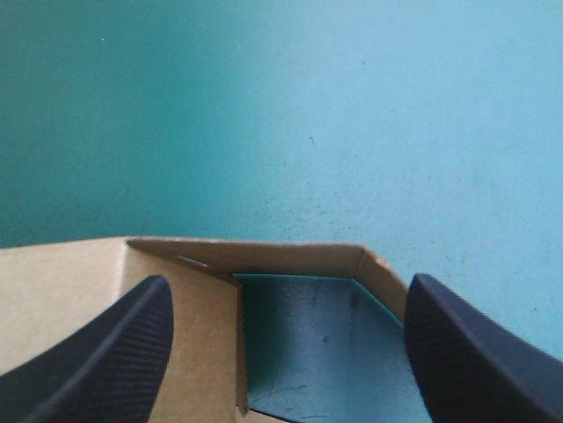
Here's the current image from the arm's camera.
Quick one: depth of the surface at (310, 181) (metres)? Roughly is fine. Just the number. 0.38
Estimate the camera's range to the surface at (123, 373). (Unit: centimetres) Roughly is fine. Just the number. 9
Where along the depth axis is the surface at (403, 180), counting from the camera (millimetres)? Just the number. 367
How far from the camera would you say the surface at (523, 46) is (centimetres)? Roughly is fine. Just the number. 39
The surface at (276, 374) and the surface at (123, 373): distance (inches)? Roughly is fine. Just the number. 11
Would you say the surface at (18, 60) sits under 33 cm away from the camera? no
